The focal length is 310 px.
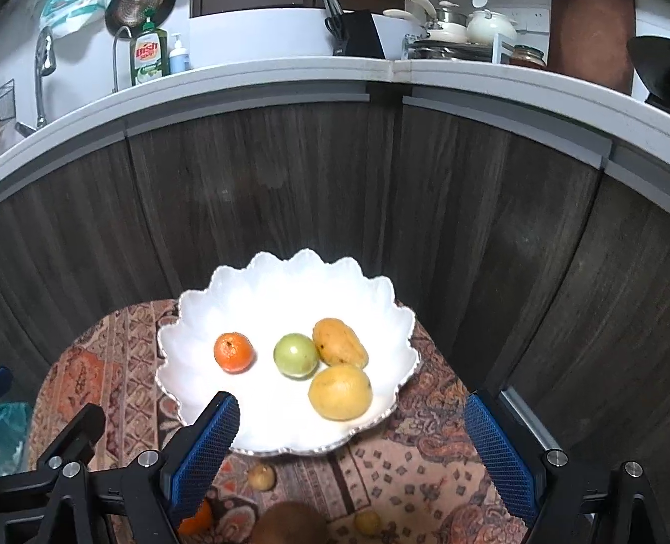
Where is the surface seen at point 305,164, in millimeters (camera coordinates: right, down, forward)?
(-51, -184, 501)

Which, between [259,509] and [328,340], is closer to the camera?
[259,509]

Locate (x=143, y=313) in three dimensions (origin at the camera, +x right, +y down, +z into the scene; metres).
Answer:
(-0.308, 0.058, 0.424)

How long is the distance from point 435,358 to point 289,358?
0.588 ft

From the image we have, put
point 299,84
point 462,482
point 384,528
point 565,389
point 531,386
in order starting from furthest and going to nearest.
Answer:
point 299,84
point 531,386
point 565,389
point 462,482
point 384,528

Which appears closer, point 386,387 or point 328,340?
point 386,387

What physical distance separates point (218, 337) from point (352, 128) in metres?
0.395

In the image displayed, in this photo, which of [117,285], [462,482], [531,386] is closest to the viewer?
[462,482]

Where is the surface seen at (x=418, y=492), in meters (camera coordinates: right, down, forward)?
(0.075, 0.200, 0.221)

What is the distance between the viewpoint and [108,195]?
1.280ft

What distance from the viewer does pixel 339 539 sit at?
18.9cm

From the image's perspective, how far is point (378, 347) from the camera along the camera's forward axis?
0.342 metres

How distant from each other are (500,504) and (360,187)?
536mm

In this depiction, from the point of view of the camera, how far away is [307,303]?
408mm

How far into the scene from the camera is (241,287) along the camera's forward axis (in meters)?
0.403

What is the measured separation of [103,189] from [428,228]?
535 mm

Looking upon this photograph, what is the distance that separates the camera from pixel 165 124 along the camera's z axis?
37.5 cm

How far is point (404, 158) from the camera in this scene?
0.496 meters

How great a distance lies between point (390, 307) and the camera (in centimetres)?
35.6

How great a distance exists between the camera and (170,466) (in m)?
0.063

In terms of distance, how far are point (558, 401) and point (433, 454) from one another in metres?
0.179

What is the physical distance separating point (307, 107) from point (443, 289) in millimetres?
367

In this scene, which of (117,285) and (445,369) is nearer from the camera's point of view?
(445,369)
